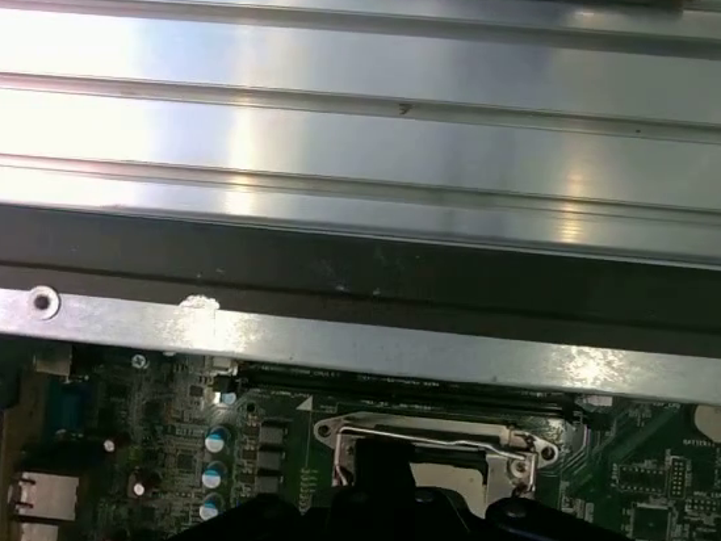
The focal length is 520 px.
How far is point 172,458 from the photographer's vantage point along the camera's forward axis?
22.5cm

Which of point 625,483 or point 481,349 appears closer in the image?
point 481,349

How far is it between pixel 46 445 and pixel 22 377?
0.115ft

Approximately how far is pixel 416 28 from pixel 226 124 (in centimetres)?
10.3

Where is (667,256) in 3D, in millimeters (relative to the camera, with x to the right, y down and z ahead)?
(138, -6, 235)

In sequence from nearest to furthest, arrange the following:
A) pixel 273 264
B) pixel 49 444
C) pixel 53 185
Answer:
1. pixel 273 264
2. pixel 49 444
3. pixel 53 185

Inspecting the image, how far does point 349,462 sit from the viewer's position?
0.712 feet

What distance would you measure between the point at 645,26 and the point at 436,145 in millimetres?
115

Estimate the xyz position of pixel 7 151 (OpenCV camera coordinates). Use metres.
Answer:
(-0.169, -0.057, 0.243)

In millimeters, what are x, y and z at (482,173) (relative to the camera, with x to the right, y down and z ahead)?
(58, -46, 248)

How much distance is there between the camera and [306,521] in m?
0.101

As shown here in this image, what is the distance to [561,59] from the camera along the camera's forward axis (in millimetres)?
248

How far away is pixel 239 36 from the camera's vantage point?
24.9 cm

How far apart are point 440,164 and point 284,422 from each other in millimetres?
138

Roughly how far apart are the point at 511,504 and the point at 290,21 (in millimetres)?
230

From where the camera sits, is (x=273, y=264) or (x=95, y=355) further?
(x=95, y=355)

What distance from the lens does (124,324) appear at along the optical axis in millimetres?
73

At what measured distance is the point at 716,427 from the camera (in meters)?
0.216

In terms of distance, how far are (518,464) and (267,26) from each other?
0.230m

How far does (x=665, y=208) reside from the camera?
0.803ft

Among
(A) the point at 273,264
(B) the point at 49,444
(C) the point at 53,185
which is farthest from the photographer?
(C) the point at 53,185

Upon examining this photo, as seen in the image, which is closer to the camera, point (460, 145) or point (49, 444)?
point (49, 444)

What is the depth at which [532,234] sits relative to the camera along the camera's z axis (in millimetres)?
247
